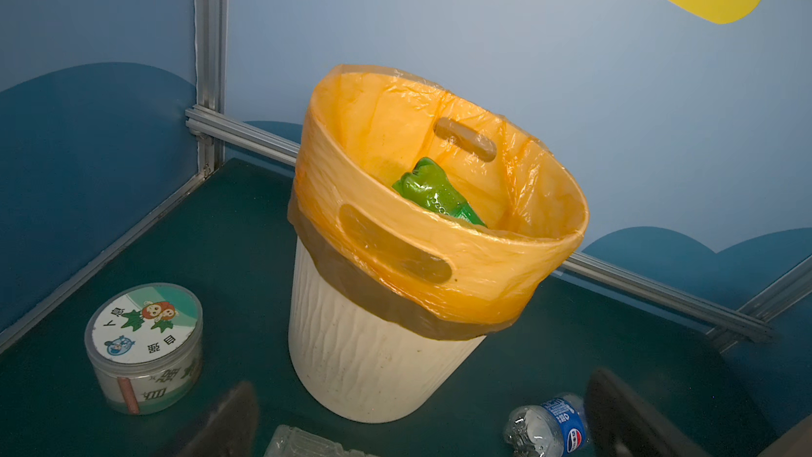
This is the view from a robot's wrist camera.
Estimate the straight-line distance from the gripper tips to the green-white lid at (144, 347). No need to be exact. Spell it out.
twelve inches
